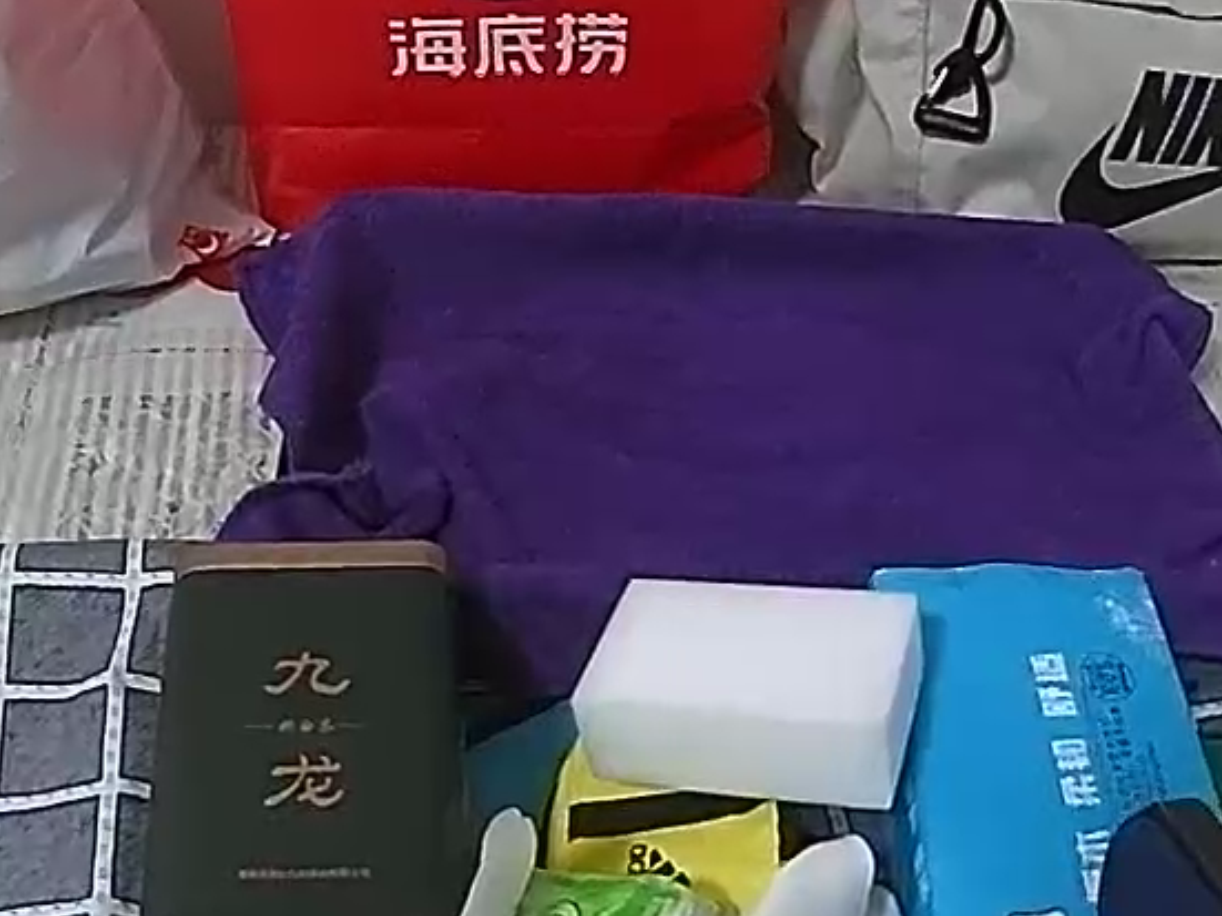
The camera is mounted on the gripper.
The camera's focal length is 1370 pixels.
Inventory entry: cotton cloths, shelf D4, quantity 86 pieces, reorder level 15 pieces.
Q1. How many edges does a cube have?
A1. 12 edges

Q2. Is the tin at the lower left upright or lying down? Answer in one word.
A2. Upright

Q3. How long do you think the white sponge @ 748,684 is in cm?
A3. 8.4

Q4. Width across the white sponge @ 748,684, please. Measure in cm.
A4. 5.5

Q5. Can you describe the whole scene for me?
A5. Several household items are gathered together, with a large cloth spread across the middle and bags standing behind it. In front are a tin with Chinese writing, a plain rectangular block and some packets. The tips of a gripper show at the bottom edge.

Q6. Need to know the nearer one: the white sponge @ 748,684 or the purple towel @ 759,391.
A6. white sponge

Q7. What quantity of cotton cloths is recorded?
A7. 86 pieces

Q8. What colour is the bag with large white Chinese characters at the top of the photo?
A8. The bag is red.

